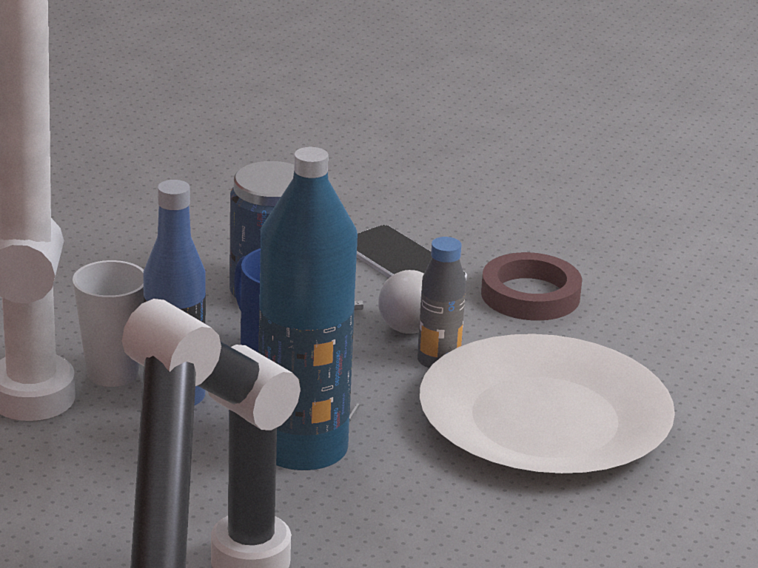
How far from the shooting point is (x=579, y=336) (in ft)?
7.16

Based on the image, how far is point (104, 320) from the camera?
2008 mm

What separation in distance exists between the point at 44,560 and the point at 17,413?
221 millimetres

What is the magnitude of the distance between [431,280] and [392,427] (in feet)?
0.52

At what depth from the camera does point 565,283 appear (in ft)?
7.39

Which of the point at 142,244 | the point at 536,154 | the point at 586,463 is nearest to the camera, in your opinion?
the point at 586,463

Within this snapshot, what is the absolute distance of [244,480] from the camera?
1.75 metres

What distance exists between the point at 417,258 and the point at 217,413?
375 mm

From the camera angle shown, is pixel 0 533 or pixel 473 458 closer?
pixel 0 533

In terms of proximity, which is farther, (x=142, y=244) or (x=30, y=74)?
(x=142, y=244)

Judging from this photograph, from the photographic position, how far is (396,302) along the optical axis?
2.13 metres

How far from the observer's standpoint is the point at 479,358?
2102mm

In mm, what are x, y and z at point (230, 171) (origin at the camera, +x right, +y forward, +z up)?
(-179, 2483, 136)

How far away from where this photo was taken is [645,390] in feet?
6.76

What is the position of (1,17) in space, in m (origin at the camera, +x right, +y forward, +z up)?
(-0.331, 1.805, 0.234)

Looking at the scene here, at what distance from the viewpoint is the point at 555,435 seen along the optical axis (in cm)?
200.7

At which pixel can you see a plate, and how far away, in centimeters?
(547, 403), 205.6 centimeters

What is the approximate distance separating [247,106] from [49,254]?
76.7cm
